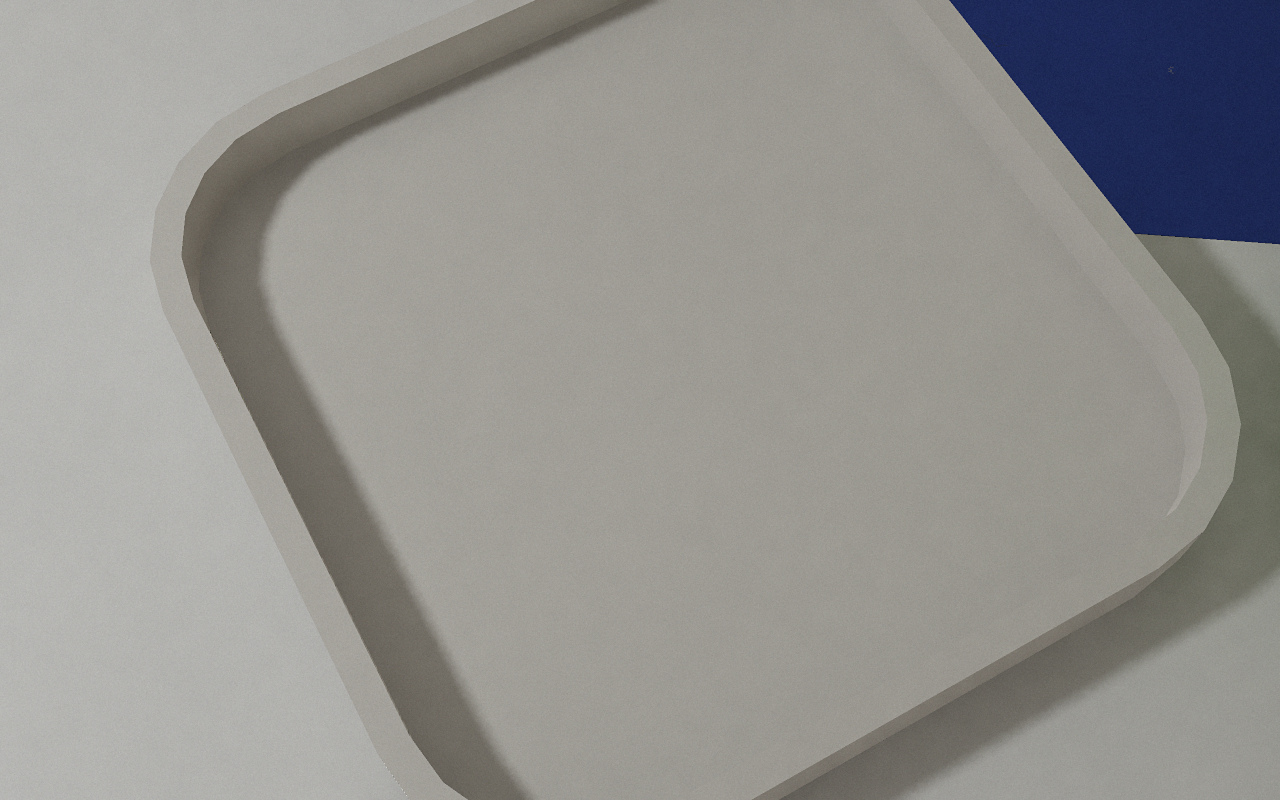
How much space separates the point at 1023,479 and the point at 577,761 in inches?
3.90

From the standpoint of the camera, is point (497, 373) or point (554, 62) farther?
point (554, 62)

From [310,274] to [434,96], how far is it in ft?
0.160

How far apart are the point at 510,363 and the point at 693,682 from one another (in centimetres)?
7.3

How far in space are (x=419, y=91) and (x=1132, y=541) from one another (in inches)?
6.76

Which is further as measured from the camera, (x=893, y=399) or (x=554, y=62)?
(x=554, y=62)

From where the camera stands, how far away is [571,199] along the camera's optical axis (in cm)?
33.3

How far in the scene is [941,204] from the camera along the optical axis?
33.2cm

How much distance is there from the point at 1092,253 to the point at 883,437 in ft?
0.185

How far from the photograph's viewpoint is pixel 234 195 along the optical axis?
1.097 ft

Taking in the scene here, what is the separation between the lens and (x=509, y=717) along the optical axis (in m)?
0.288

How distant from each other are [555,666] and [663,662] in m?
0.019

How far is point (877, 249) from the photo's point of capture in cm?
32.8

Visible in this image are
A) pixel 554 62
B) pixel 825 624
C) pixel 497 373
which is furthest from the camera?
pixel 554 62

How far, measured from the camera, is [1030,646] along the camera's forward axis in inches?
11.20

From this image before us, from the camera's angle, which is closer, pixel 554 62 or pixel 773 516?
pixel 773 516

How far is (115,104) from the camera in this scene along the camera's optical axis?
1.142ft

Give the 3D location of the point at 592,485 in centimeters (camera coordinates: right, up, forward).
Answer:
(-0.9, -1.6, 30.6)

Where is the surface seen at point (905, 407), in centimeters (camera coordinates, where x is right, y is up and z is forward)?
(5.1, -0.1, 31.3)

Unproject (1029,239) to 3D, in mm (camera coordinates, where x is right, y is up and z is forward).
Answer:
(79, 33, 328)

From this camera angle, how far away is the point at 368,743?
28.9 centimetres

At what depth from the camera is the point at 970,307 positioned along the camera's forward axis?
0.322m

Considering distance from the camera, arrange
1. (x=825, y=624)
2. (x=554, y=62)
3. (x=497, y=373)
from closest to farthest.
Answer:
1. (x=825, y=624)
2. (x=497, y=373)
3. (x=554, y=62)
